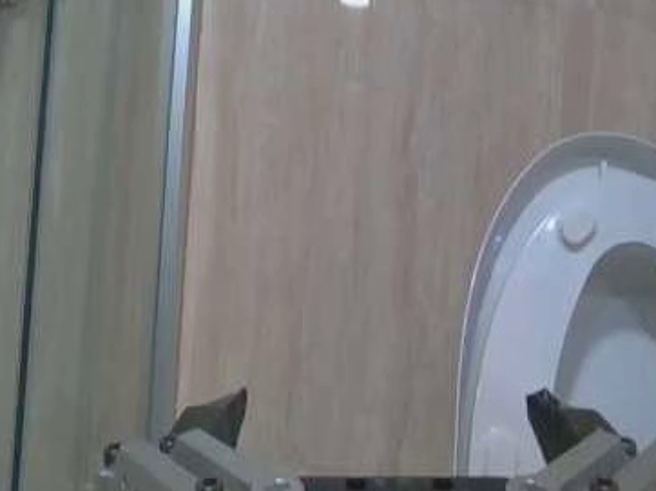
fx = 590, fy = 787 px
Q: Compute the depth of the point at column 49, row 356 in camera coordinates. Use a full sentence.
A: The distance between the lens and the point at column 49, row 356 is 25.9 in.
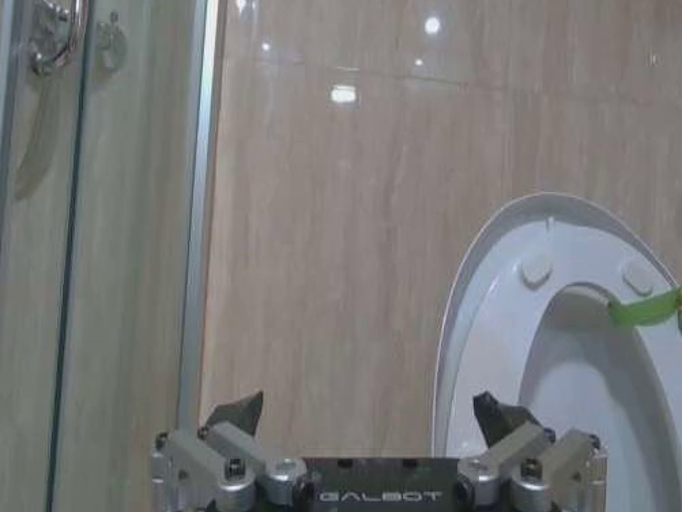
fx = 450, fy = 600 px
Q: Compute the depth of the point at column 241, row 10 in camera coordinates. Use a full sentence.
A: The distance between the lens and the point at column 241, row 10 is 35.5 in.
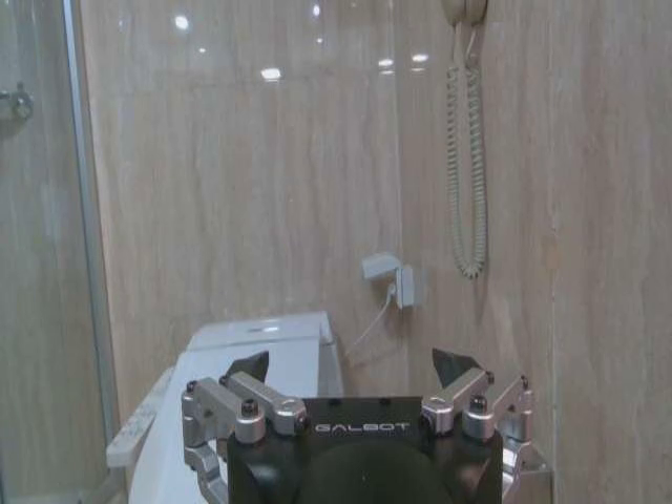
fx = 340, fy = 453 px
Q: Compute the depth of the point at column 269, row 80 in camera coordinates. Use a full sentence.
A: The distance between the lens and the point at column 269, row 80 is 45.9 in.
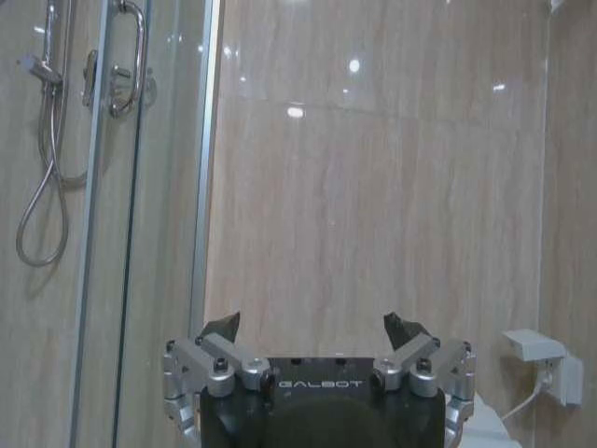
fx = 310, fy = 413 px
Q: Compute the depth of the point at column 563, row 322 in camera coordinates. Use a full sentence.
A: The distance between the lens and the point at column 563, row 322 is 33.9 in.
